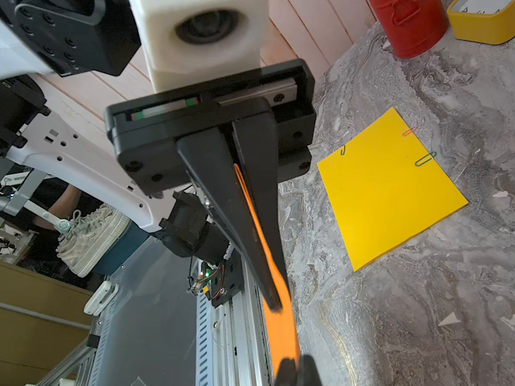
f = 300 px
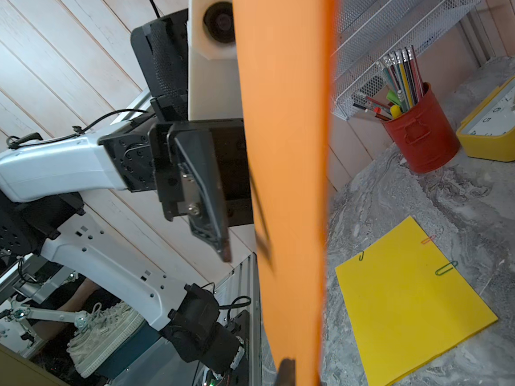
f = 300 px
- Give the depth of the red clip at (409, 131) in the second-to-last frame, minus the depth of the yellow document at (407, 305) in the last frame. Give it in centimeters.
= 6.0
